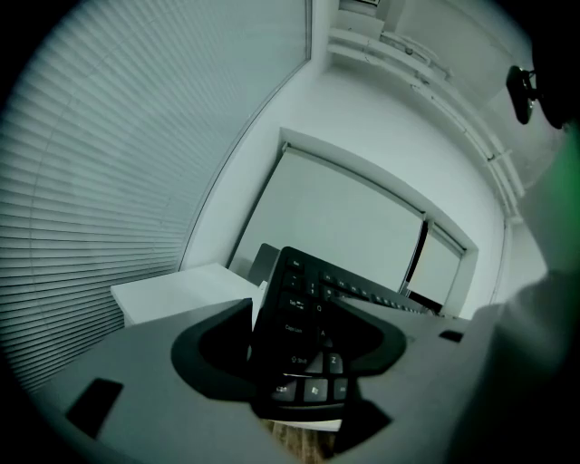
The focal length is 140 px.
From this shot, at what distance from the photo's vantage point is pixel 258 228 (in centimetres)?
66.0

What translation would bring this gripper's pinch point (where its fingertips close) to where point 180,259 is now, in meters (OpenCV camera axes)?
(-0.409, 0.050, 0.308)

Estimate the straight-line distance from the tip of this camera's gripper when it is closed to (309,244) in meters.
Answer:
0.580

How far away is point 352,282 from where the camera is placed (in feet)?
0.386

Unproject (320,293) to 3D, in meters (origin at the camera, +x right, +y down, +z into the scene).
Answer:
(0.024, 0.050, 0.104)

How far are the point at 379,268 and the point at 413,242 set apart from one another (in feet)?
1.062

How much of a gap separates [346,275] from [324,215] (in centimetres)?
56.8

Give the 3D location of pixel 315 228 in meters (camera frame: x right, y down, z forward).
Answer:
(0.127, -0.014, 0.672)

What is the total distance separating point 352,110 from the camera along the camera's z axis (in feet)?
1.823

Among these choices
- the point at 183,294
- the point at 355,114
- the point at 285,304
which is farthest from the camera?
the point at 355,114

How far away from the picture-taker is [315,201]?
0.653m

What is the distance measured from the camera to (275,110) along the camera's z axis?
0.530 m

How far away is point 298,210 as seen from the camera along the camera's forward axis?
65.5 cm

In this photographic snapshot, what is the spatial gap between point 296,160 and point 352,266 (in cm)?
64.4

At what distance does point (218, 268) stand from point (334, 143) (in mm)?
766

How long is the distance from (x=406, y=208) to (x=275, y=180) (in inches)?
31.12

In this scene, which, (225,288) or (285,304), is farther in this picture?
(225,288)

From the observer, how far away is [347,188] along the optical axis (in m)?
0.648

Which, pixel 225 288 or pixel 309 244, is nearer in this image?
pixel 225 288

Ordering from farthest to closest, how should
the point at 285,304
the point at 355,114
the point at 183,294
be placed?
the point at 355,114 → the point at 183,294 → the point at 285,304

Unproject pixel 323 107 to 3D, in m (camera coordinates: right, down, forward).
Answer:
(0.172, -0.638, 0.548)

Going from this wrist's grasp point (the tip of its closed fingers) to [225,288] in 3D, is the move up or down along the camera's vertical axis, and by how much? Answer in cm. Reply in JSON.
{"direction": "down", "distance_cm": 14.0}

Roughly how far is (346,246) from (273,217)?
1.362 feet

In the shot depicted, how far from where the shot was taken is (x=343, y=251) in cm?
70.2

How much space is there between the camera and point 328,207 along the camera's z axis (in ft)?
2.161

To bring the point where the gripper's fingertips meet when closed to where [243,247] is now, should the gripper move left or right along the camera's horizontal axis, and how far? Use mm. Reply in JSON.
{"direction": "left", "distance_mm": 245}

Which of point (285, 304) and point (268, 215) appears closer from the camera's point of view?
point (285, 304)
